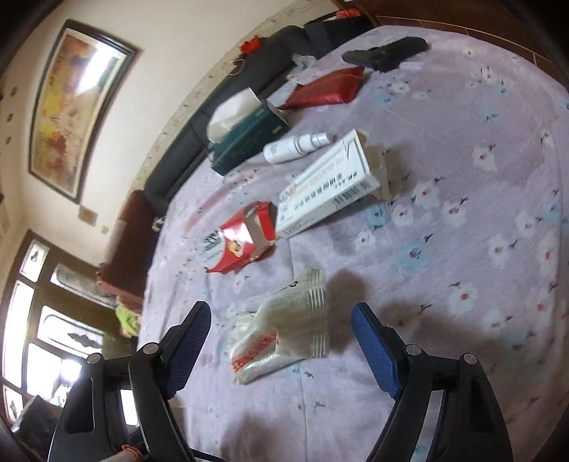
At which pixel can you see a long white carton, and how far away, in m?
[327, 181], 0.162 m

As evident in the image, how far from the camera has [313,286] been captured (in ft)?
0.435

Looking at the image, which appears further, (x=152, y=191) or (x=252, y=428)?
(x=152, y=191)

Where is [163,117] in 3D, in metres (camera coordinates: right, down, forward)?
(-0.933, -1.020, 1.335)

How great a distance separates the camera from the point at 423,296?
0.108 metres

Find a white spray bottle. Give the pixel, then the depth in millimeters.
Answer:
(295, 146), 241 millimeters

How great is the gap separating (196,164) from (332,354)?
1595mm

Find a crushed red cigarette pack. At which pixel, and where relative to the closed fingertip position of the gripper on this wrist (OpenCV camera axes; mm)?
(242, 238), offset (-41, -44, 99)

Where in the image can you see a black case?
[388, 53]

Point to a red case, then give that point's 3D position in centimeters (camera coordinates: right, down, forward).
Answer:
(327, 89), at (7.1, -23.7, 26.3)

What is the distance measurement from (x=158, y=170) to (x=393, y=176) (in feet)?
6.175

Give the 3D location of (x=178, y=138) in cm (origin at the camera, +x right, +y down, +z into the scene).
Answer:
(-77.1, -81.6, 137.9)

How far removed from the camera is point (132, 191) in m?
1.846

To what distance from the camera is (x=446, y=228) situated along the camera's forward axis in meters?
0.111

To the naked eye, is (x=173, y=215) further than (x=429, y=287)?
Yes

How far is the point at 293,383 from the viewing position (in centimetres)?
14.0

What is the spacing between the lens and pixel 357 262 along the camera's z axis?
0.495ft

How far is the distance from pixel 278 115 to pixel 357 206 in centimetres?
23.0

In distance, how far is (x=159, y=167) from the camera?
5.060 feet

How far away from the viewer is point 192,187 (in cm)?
58.2

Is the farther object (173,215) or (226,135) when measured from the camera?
(173,215)

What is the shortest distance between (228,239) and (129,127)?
6.233ft

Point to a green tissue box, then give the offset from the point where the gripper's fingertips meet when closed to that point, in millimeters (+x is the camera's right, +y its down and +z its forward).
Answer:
(245, 139), offset (-57, -209, 191)
